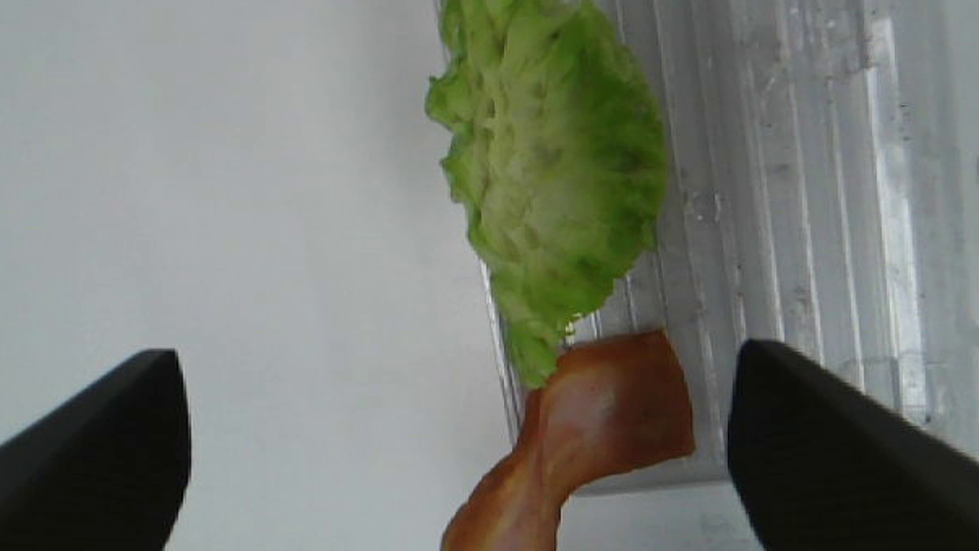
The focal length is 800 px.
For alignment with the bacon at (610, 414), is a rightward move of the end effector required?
Yes.
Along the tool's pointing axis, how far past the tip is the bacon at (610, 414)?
I'd say 11.3 centimeters.
